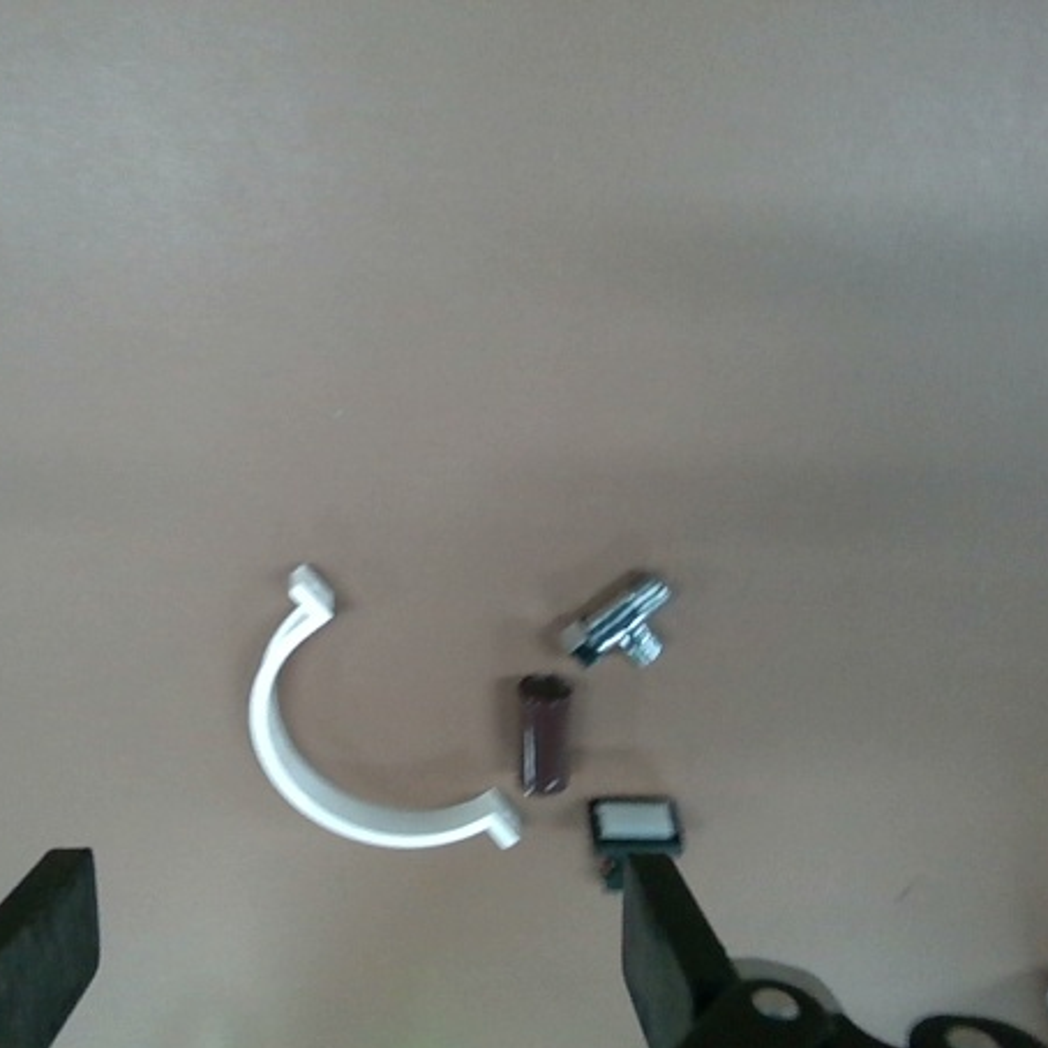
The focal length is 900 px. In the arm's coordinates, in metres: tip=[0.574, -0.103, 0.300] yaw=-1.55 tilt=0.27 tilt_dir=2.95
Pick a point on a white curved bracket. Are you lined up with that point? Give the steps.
White curved bracket: pixel (400, 829)
Going straight down, the gripper lands at: (430, 476)
Error right in the picture ~ -0.018 m
Error up in the picture ~ -0.208 m
Picture right, in the arm's axes = (cos(yaw), sin(yaw)) = (cos(-1.55), sin(-1.55)) = (0.021, -1.000)
Picture up, in the arm's axes = (-sin(yaw), cos(yaw)) = (1.000, 0.021)
Move = error right * picture right + error up * picture up = -0.018 * (0.021, -1.000) + (-0.208) * (1.000, 0.021) = (-0.208, 0.014) m
Goal = tip + move = (0.574, -0.103) + (-0.208, 0.014) = (0.366, -0.089) m
Length of the move = sqrt((-0.208)**2 + 0.014**2) = 0.208 m
Lined up (within 0.02 m)? 0.208 >= 0.02, so no
